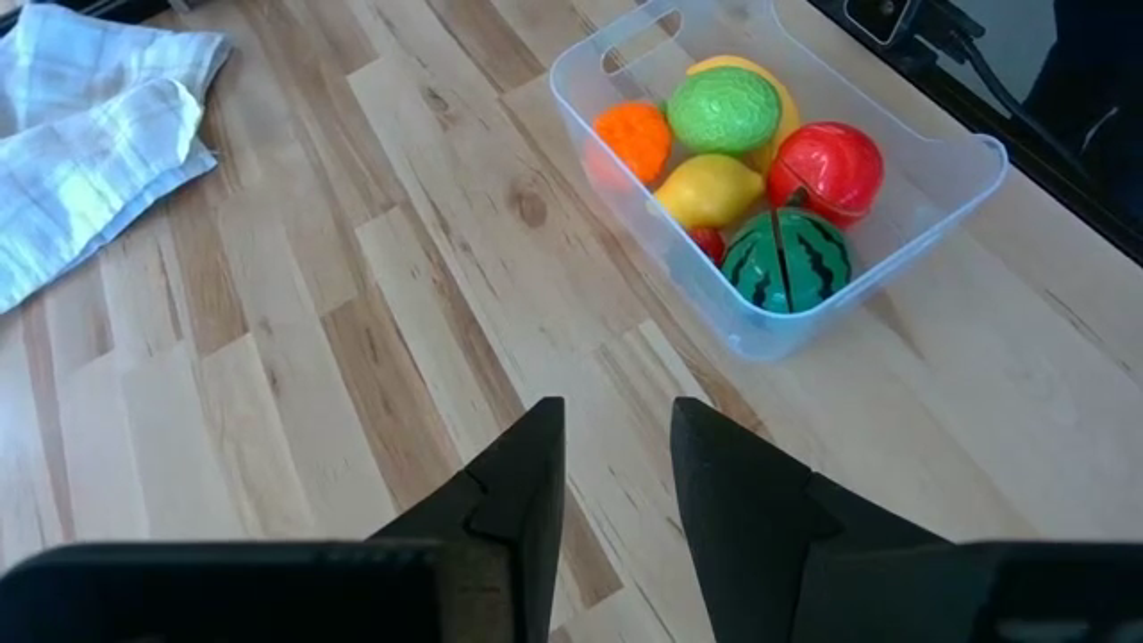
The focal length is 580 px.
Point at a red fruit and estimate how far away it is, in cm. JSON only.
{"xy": [825, 170], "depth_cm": 29.7}
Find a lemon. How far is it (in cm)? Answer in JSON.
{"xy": [713, 186], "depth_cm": 31.0}
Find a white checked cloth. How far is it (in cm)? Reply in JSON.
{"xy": [90, 125], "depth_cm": 43.4}
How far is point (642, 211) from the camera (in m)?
0.320
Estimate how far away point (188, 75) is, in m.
0.459
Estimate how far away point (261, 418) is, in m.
0.343
